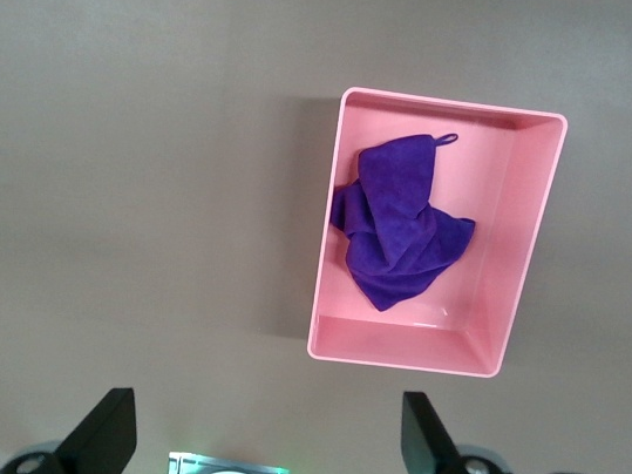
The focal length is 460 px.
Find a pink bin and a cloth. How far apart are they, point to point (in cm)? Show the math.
Pink bin: pixel (494, 175), depth: about 58.8 cm
Cloth: pixel (406, 239), depth: about 55.6 cm
Difference across the image: about 14.8 cm
Depth difference = 58.8 - 55.6 = 3.2 cm
Distance = sqrt(difference across the image^2 + depth difference^2) = sqrt(14.8^2 + 3.2^2) = 15.1 cm
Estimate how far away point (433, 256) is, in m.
0.591
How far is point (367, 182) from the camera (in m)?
0.560
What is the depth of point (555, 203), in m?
0.596
